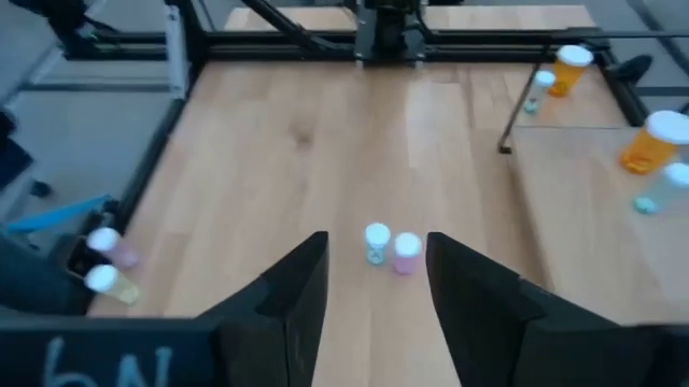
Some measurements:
### lateral delta fingertips to the pink bottle at column 106, row 242
Answer in millimeters.
278 millimetres left

### Determine the axial distance between the fingertips and the pink bottle at column 106, row 242. Answer in millimeters.
roughly 244 millimetres

